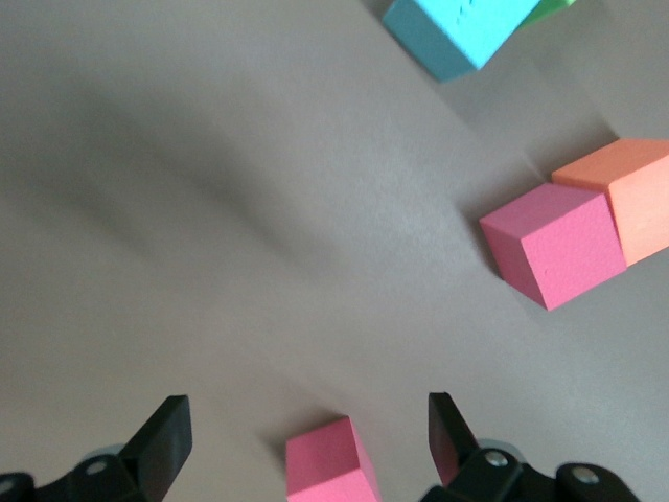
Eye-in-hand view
how far is the pink-red block at 329,466 in front of gripper along the direction its pointing
Give it in millimetres. -> Roughly 125 millimeters.
left/right distance from the fingertips to the pink-red block at 329,466
Give it in millimetres. -> Right 6 millimeters.
